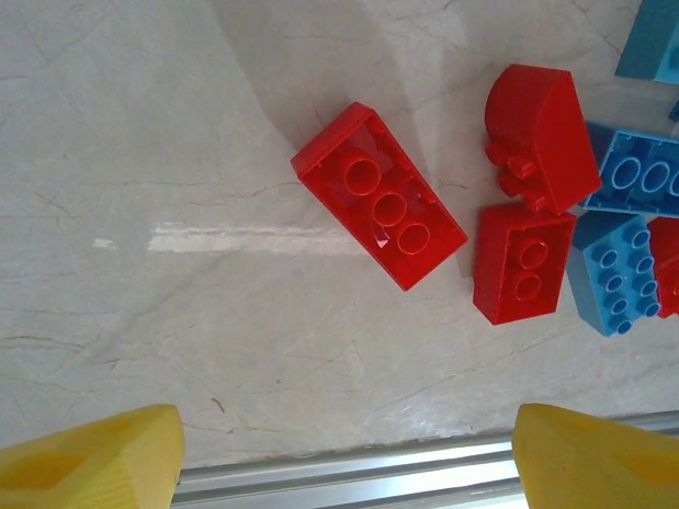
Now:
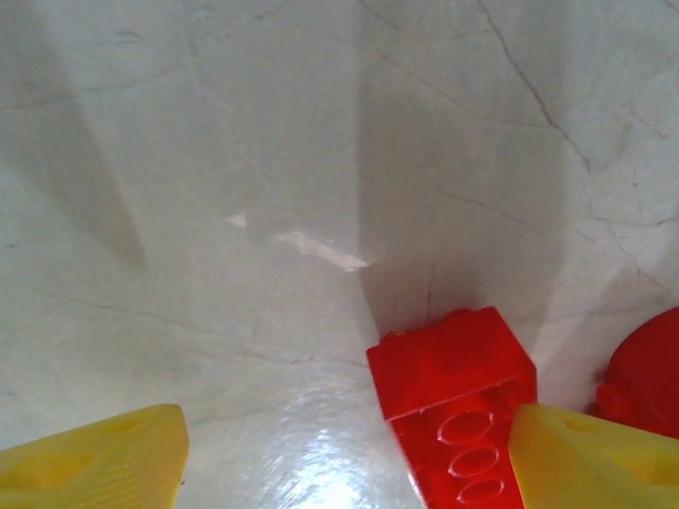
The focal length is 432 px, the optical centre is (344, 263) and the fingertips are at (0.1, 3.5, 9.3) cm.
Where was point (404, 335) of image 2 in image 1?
[310, 143]
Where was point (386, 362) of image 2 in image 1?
[300, 158]
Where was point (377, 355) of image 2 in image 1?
[296, 159]
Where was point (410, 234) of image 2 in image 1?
[281, 73]
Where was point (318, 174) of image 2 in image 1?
[207, 52]
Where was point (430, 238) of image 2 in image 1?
[295, 72]
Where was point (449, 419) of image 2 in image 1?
[346, 171]
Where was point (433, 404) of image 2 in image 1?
[324, 155]
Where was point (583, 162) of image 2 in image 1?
out of view
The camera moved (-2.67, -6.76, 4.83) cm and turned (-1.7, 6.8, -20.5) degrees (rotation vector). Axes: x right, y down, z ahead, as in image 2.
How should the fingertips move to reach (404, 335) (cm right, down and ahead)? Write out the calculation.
Same point in image 1: (310, 143)
Lens distortion: small
Corrected for the turn = (310, 143) rotated by (1.7, -6.8, 20.5) degrees = (306, 114)
Disparity in y = 114 - 335 = -221 px
Pixels from centre = 114 - 263 = -149 px
Depth = (focal length · move down - pixels from centre · move ahead) / disparity = (432 · (-6.76) - (-149) · 4.83) / (-221) = (-2920.32 - (-719.67)) / (-221) = -2200.65 / (-221) = 10.0 cm
Right of the camera = (x - centre x) · depth / focal length = (404 - 344) · 10.0 / 432 = 1.4 cm
Down from the camera = (y - centre y) · depth / focal length = (335 - 263) · 10.0 / 432 = 1.7 cm
From the fingertips = (right, down, depth) - fingertips = (1.4, 1.7, 10.0) - (0.1, 3.5, 9.3) = (1.3, -1.8, 0.7) cm
Between the fingers? maybe
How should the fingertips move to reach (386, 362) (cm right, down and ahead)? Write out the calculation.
Same point in image 1: (300, 158)
Lens distortion: small
Corrected for the turn = (300, 158) rotated by (1.7, -6.8, 20.5) degrees = (291, 125)
Disparity in y = 125 - 362 = -237 px
Pixels from centre = 125 - 263 = -138 px
Depth = (focal length · move down - pixels from centre · move ahead) / disparity = (432 · (-6.76) - (-138) · 4.83) / (-237) = (-2920.32 - (-666.54)) / (-237) = -2253.78 / (-237) = 9.5 cm
Right of the camera = (x - centre x) · depth / focal length = (386 - 344) · 9.5 / 432 = 0.9 cm
Down from the camera = (y - centre y) · depth / focal length = (362 - 263) · 9.5 / 432 = 2.2 cm
From the fingertips = (right, down, depth) - fingertips = (0.9, 2.2, 9.5) - (0.1, 3.5, 9.3) = (0.8, -1.3, 0.2) cm
Between the fingers? maybe
